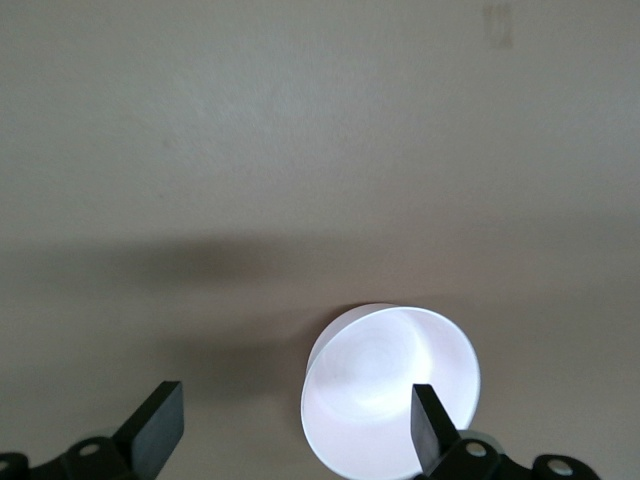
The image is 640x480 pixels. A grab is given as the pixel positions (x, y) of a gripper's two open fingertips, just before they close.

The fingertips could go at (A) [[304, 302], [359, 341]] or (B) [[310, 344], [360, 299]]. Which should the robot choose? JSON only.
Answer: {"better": "A", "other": "too_narrow"}

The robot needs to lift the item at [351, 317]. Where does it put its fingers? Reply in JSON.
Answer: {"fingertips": [[323, 306], [345, 338]]}

